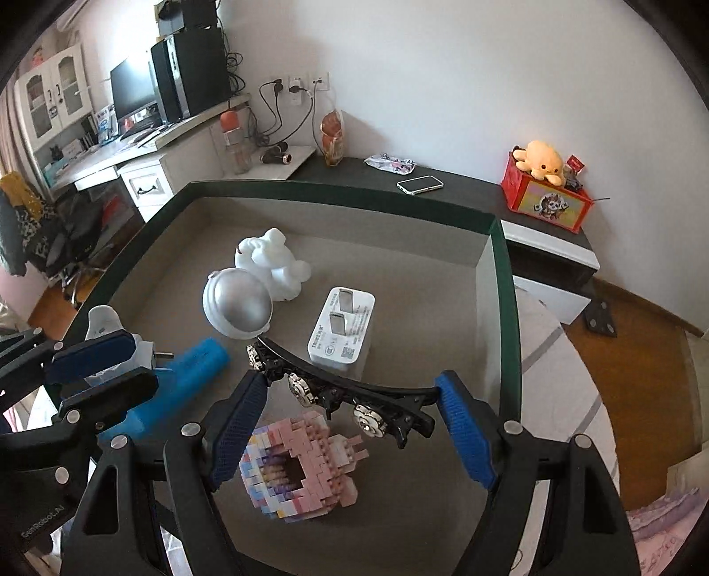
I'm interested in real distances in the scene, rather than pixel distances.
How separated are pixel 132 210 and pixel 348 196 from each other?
241.2 centimetres

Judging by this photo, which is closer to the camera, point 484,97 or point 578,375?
point 578,375

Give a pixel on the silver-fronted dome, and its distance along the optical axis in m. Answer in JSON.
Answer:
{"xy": [237, 306], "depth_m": 0.151}

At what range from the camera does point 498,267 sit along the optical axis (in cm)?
15.6

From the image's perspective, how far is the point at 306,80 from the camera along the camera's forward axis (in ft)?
2.603

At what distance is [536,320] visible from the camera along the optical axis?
0.179m

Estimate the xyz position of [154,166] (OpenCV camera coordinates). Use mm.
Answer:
(-623, -440, 629)

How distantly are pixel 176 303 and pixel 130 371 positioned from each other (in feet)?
0.380

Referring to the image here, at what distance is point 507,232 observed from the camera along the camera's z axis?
735 millimetres

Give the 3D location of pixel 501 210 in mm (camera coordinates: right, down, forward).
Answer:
(531, -324, 807)

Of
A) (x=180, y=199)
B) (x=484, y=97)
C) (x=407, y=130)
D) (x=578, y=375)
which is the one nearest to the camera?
(x=578, y=375)

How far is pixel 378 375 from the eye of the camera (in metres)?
0.160

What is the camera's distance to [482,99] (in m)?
0.688

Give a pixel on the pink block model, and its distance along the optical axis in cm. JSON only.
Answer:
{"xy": [301, 465], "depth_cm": 10.7}

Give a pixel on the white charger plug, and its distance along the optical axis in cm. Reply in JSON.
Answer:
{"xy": [341, 328], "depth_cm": 12.2}

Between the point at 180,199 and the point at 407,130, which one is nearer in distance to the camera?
the point at 180,199

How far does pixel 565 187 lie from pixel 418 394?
1052 mm

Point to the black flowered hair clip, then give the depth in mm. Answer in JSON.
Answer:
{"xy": [337, 390], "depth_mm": 105}

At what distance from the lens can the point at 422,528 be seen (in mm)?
103

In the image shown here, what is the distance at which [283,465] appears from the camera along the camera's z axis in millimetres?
111

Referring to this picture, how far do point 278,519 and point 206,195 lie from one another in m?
0.267
